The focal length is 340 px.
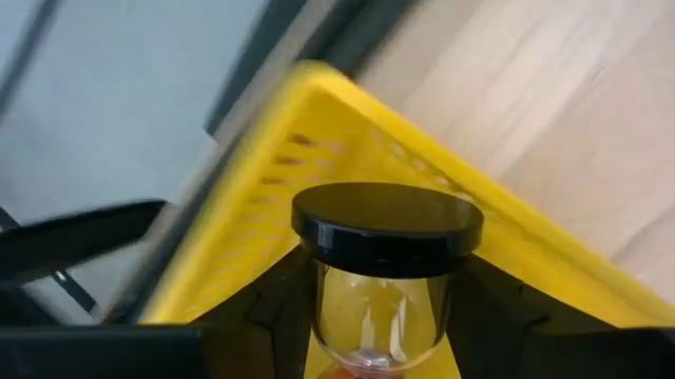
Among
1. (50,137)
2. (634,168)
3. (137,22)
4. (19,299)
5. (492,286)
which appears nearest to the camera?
(492,286)

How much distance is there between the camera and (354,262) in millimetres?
74

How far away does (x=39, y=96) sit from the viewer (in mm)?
1016

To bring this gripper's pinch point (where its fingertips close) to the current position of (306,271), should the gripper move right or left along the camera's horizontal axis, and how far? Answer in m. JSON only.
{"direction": "left", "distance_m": 0.018}

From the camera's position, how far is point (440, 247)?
0.236 ft

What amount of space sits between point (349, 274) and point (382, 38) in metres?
0.08

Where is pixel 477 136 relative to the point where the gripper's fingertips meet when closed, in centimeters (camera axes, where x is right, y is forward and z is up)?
(3.7, 0.8, 3.9)

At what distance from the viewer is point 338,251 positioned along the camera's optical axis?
0.07 meters

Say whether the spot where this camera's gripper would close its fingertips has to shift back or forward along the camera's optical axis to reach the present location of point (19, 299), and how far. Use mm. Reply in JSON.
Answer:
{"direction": "forward", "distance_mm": 34}

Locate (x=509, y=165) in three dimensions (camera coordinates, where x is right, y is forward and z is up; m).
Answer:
(0.058, 0.117, 0.009)

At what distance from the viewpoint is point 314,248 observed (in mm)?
78

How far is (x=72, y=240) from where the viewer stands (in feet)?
0.59

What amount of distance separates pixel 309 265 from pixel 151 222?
0.18 meters

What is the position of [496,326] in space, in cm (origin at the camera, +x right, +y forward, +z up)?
(3.1, 6.7, -2.7)

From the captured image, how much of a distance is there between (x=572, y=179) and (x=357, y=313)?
0.09 m

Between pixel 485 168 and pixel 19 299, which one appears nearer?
pixel 485 168

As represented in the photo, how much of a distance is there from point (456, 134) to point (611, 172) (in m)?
0.05

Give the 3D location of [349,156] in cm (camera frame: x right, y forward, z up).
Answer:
(0.4, 13.0, 1.4)

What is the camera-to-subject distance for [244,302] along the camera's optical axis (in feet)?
0.22

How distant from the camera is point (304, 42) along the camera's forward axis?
0.365 feet

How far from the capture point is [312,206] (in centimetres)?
8.5

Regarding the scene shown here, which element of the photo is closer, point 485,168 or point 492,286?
point 492,286

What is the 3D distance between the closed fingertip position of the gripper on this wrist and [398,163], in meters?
0.04

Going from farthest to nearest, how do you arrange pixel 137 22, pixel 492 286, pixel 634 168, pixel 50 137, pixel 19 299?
1. pixel 50 137
2. pixel 137 22
3. pixel 19 299
4. pixel 634 168
5. pixel 492 286

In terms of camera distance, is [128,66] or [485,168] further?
[128,66]

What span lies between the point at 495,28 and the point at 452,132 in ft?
0.12

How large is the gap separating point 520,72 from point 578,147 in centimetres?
3.2
